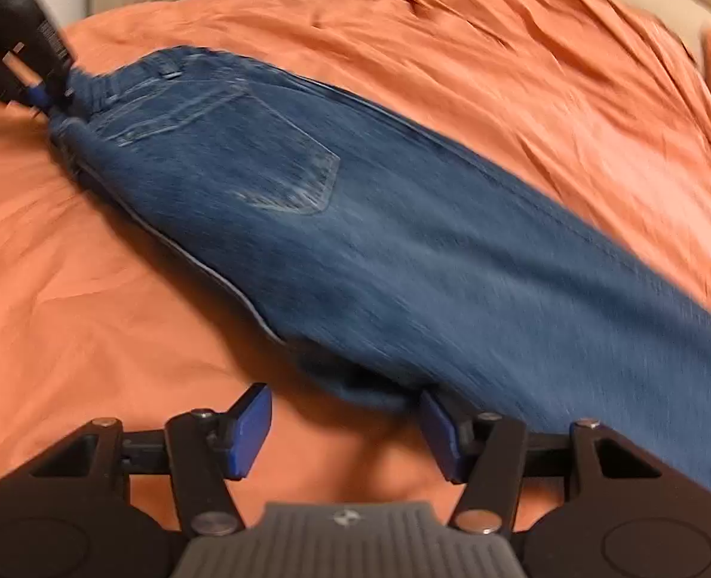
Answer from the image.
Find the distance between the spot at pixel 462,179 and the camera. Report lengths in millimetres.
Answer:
327 mm.
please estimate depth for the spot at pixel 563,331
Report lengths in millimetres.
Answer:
246 mm.
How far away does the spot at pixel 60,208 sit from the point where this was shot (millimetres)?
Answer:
218 mm.
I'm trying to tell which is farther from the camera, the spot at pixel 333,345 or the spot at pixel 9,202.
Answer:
The spot at pixel 9,202.
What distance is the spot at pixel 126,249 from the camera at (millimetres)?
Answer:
210 mm.
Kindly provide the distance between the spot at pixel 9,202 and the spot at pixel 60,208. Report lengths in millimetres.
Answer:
40 mm.
